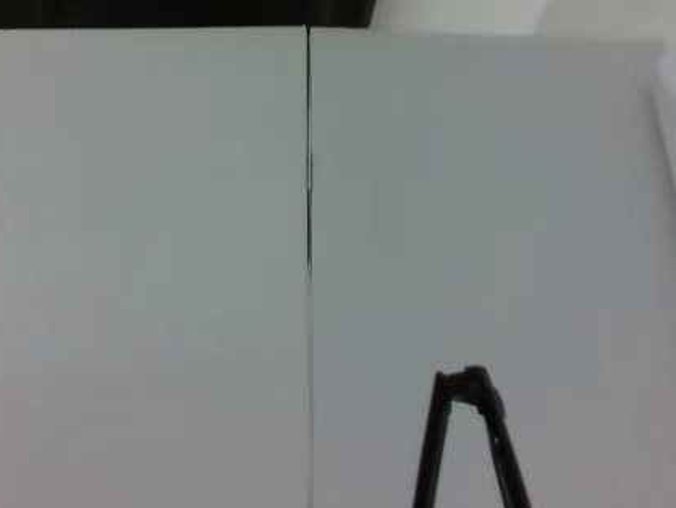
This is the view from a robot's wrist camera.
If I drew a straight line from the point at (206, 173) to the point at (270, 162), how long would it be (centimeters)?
Looks like 6.8cm.
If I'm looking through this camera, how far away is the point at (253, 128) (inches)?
The camera is 40.5in from the point at (253, 128).
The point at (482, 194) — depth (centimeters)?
I'd say 101.5cm.
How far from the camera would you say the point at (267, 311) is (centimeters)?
Roughly 93.6cm from the viewpoint.
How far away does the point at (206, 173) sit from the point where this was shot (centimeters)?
100.0cm, roughly.
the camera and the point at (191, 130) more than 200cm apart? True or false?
False.
